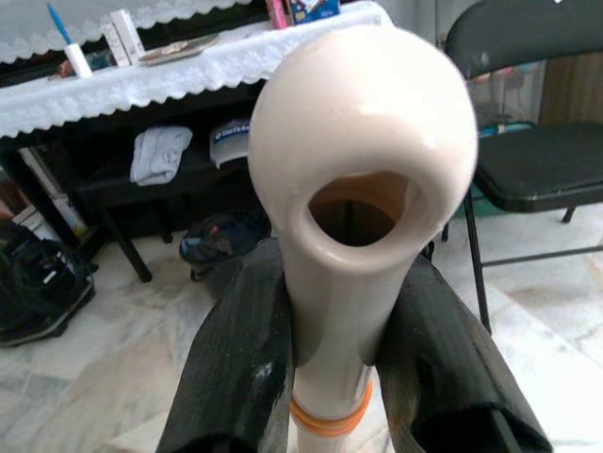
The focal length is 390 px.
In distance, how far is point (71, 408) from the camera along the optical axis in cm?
103.2

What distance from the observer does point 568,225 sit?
1228mm

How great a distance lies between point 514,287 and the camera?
1074 millimetres

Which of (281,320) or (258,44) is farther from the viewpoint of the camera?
(258,44)

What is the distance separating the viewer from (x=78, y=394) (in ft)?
3.489

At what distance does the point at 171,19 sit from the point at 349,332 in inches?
55.03

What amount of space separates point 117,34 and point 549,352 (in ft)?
4.686

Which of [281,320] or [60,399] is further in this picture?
[60,399]

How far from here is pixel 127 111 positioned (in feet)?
3.671

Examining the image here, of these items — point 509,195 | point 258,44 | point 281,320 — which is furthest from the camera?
point 258,44

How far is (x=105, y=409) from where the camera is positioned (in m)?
1.009

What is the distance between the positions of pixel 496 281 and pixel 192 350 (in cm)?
118.5

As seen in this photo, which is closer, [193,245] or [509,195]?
[509,195]

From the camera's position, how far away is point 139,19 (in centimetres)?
121.8

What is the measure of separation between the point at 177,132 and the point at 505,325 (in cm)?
107.6

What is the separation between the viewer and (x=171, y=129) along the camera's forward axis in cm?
118.0

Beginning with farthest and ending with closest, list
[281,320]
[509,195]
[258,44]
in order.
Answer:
[258,44] → [509,195] → [281,320]

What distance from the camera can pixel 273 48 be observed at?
1.016 m

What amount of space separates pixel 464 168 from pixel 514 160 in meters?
0.963

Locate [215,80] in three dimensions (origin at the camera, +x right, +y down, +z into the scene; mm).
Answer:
(-248, -402, 1059)

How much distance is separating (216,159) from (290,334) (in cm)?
108.0

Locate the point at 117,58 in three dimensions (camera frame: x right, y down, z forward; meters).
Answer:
(-0.562, -0.503, 1.144)

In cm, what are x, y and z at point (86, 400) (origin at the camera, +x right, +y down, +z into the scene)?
(-59.6, 47.3, 104.3)
